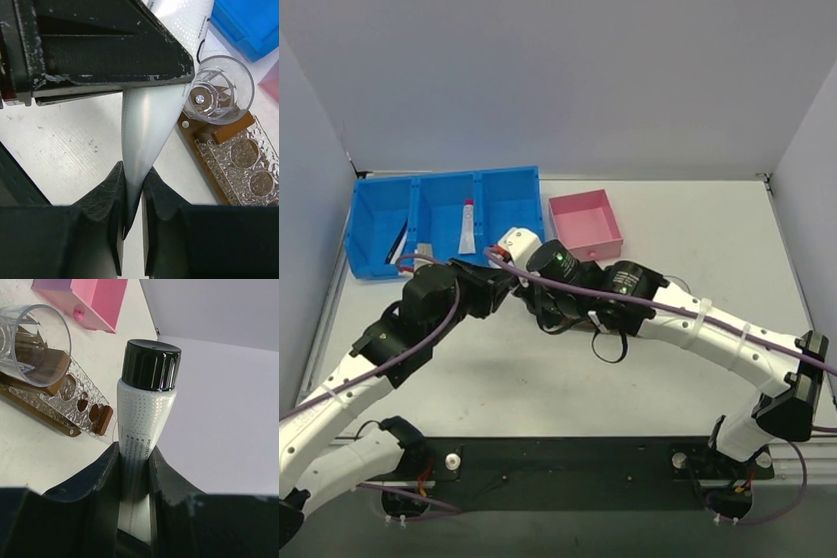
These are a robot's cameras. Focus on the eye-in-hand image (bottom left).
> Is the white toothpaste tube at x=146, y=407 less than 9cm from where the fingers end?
Yep.
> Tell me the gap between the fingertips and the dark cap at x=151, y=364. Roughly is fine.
About 7cm.
